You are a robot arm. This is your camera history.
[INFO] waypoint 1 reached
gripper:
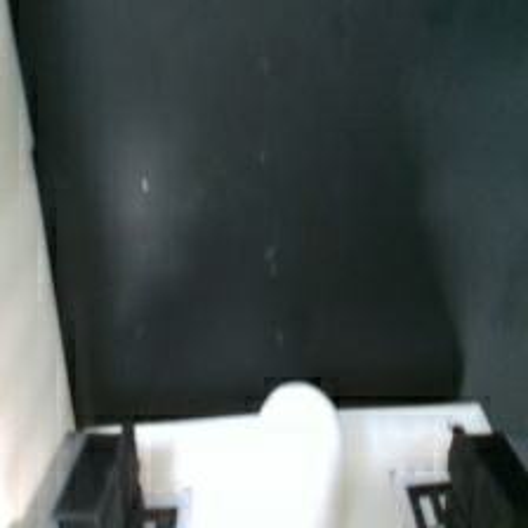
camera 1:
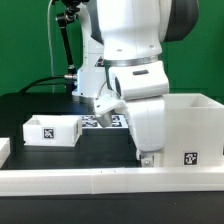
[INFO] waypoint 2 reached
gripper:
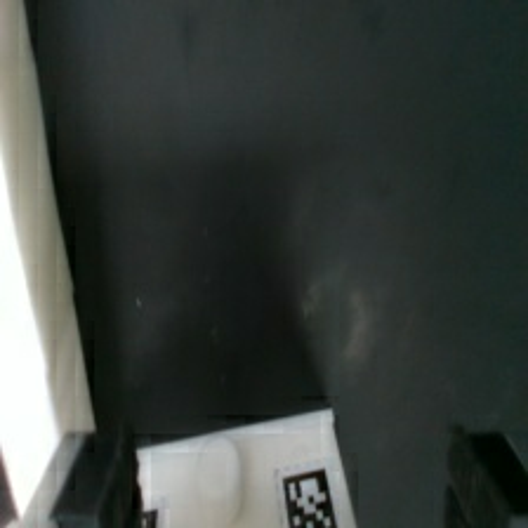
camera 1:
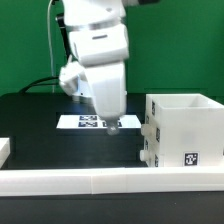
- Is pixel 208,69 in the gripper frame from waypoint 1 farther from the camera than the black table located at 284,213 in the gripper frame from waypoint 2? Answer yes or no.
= No
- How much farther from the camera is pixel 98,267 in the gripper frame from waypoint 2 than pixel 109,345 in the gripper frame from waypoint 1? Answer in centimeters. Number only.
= 5.3
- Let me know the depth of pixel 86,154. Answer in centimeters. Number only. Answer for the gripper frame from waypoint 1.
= 8.6
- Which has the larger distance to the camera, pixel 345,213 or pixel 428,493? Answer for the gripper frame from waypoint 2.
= pixel 428,493
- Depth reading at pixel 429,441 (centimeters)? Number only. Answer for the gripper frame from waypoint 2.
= 20.7
